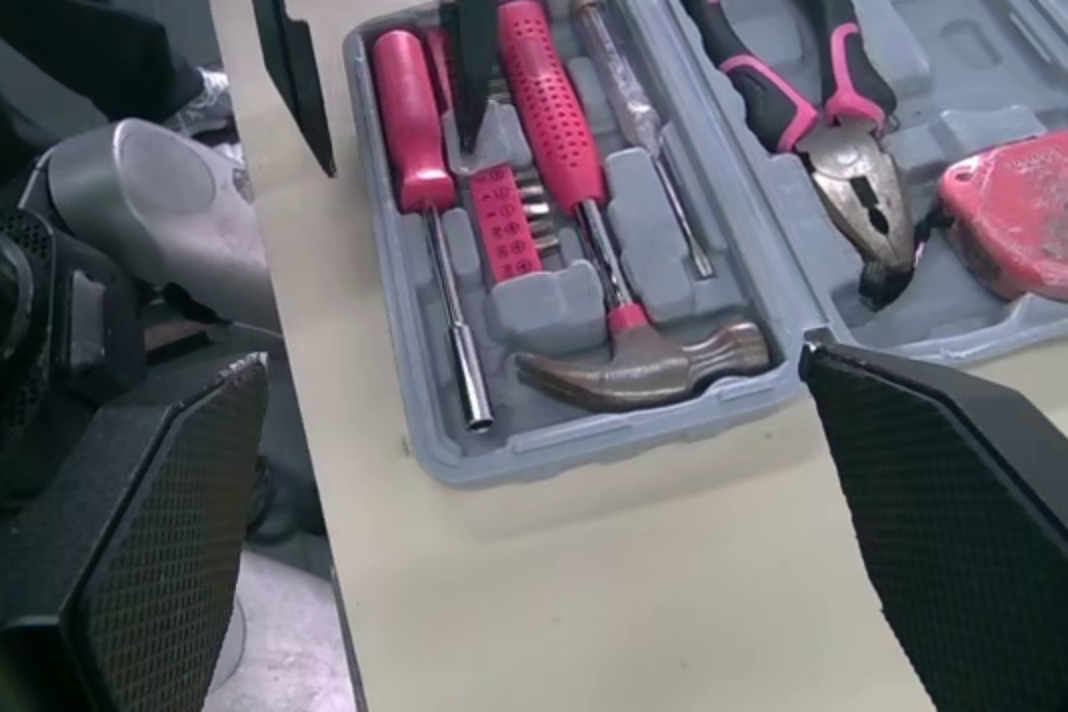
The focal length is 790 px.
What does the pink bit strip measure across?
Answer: Approx. 18 mm.
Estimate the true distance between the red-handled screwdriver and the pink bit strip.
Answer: Approx. 53 mm.
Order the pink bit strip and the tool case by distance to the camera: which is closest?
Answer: The tool case.
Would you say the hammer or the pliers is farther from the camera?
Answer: The pliers.
